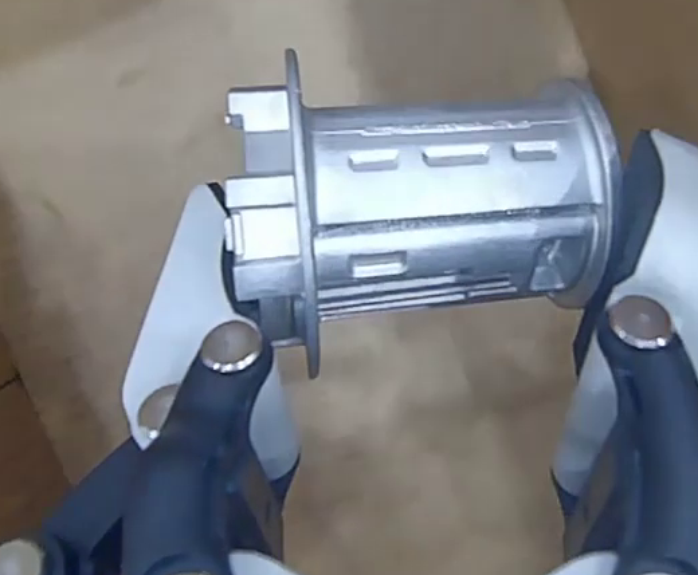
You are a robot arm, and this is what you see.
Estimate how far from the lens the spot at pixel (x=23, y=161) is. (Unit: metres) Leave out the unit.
0.229
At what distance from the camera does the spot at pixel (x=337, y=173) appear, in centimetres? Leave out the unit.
10.6
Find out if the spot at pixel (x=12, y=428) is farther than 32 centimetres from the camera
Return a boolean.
false
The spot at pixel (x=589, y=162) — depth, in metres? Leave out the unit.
0.105
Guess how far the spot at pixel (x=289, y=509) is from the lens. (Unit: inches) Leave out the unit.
9.7
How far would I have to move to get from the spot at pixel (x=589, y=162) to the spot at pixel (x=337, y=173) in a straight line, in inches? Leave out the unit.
1.7
